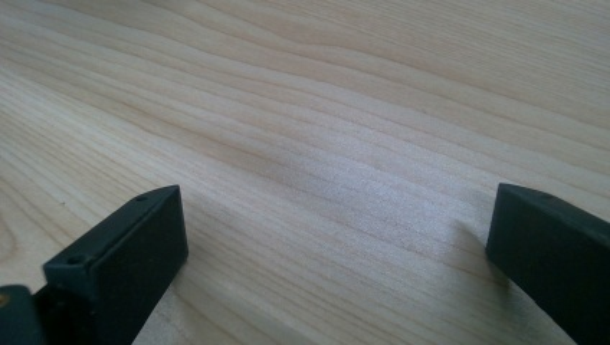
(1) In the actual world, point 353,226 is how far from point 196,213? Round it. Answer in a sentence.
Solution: A straight line from point 353,226 to point 196,213 would be 0.05 m long.
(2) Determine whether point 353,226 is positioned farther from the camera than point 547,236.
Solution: yes
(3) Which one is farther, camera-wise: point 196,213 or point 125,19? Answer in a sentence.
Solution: Of point 196,213 and point 125,19, the more distant from the viewpoint is point 125,19.
